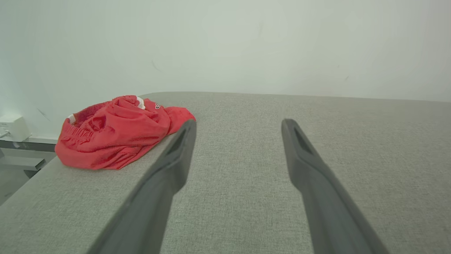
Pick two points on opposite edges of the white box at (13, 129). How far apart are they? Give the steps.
Actual size ≈ 11.1 cm
Edges: (6, 115), (19, 141)
Apparent size = √((19 - 6)² + (141 - 115)²) = 29 px
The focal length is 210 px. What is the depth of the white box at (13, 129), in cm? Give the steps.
Distance = focal length × actual size / apparent size = 210 × 11.1 / 29 = 80.4 cm
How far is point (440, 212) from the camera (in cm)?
21.8
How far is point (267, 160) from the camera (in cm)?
28.7
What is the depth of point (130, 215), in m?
0.060
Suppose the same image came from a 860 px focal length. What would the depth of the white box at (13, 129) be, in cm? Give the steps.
Distance = focal length × actual size / apparent size = 860 × 11.1 / 29 = 329.2 cm
